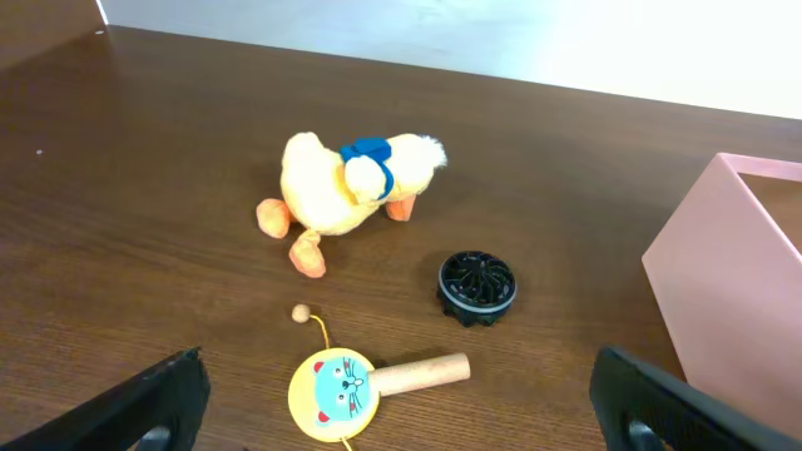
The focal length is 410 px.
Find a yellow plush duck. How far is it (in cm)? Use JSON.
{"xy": [338, 186], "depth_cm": 28.0}
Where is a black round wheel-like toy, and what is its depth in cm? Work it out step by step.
Location: (478, 287)
Edge pixels: (439, 288), (515, 288)
Span in pixels = 515 - 439 = 76 px
Physical span ~ 5.0 cm
Distance from the camera = focal length * physical span / span in pixels = 410 * 5.0 / 76 = 27.0 cm
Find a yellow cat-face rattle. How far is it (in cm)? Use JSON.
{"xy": [338, 386], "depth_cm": 22.1}
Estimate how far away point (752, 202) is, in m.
0.226
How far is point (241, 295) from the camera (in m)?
0.275
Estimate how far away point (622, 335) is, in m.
0.274
